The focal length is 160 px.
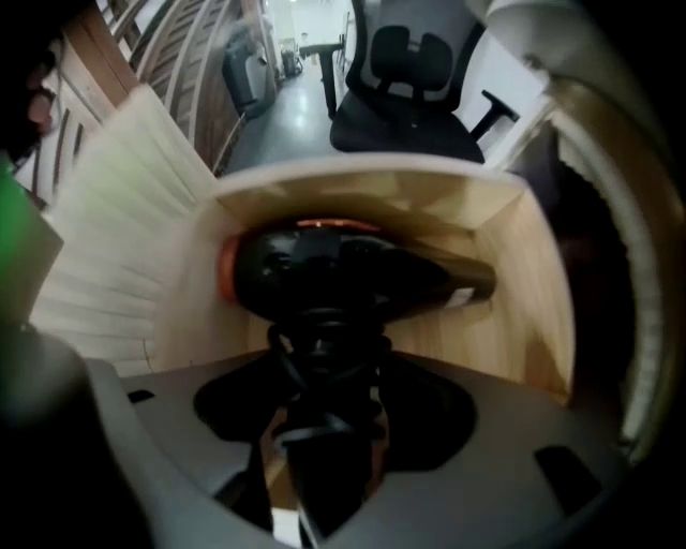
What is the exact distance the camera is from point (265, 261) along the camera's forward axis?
0.337 feet

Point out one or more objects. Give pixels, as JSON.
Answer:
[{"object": "ribbed white panel", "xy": [118, 214]}, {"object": "black hair dryer", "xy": [343, 275]}, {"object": "light wooden drawer", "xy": [524, 279]}]
